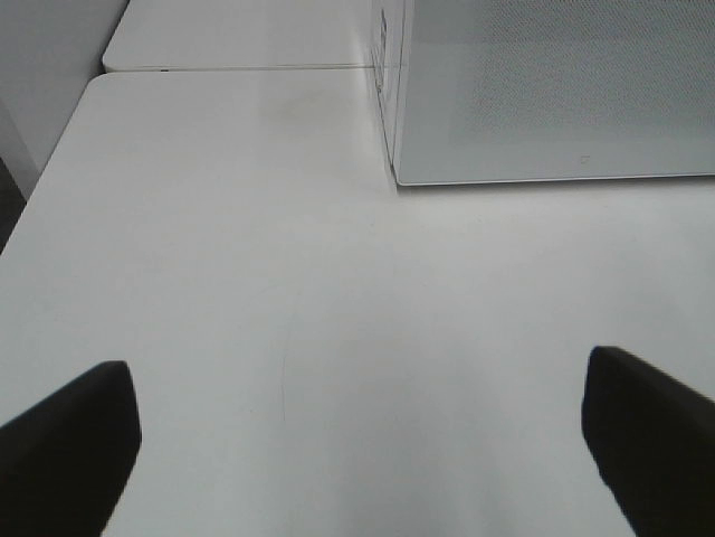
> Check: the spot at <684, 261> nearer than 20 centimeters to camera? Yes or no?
No
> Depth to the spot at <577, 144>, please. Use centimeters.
The depth is 51.5 centimeters.
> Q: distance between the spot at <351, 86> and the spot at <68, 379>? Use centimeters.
Around 44.7 centimeters.
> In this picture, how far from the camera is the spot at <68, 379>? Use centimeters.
Approximately 40.6 centimeters.
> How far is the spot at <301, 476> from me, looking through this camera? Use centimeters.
About 36.0 centimeters.
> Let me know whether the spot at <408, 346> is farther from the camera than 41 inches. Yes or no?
No
